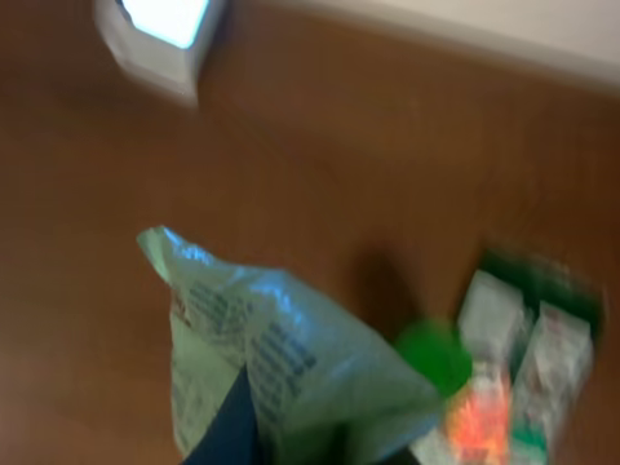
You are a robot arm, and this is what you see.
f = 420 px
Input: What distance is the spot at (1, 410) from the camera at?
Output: about 37.1 cm
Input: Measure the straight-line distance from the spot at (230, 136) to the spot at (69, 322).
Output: about 23.2 cm
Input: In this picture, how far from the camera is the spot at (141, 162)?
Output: about 39.8 cm
